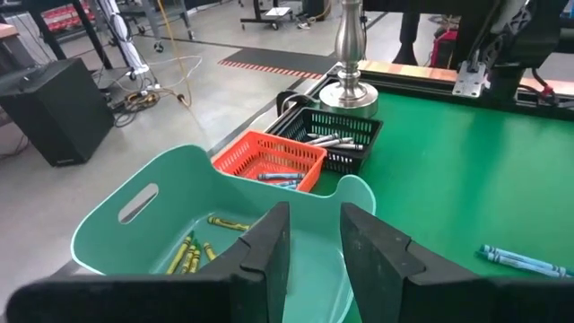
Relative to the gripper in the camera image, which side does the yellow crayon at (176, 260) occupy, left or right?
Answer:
left
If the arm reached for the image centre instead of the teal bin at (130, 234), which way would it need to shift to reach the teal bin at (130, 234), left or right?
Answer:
left
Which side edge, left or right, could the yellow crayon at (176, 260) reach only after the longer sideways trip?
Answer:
right
